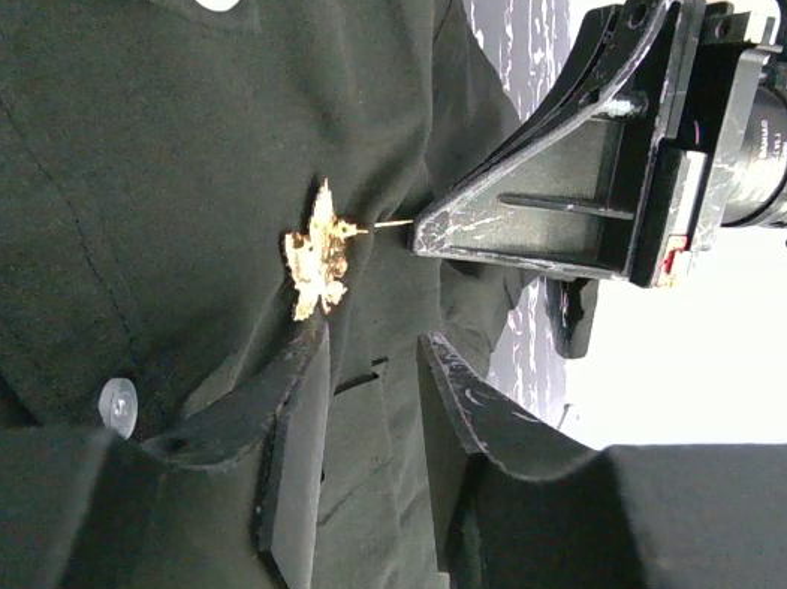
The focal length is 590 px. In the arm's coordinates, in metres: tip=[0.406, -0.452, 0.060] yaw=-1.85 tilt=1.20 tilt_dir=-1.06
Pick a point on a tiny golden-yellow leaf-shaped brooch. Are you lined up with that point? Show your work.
Tiny golden-yellow leaf-shaped brooch: pixel (317, 254)
Where the gripper would land, going straight down: (272, 323)
Error right in the image ≈ 0.017 m
Error up in the image ≈ 0.018 m
Image right, in the arm's axes = (cos(yaw), sin(yaw)) = (cos(-1.85), sin(-1.85)) = (-0.276, -0.961)
Image up, in the arm's axes = (-sin(yaw), cos(yaw)) = (0.961, -0.276)
Move = error right × image right + error up × image up = 0.017 × (-0.276, -0.961) + 0.018 × (0.961, -0.276) = (0.013, -0.021) m
Goal = tip + move = (0.406, -0.452) + (0.013, -0.021) = (0.419, -0.473) m
Length of the move = √(0.013² + (-0.021)²) = 0.025 m
Lined up (within 0.02 m)? 0.025 ≥ 0.02, so no
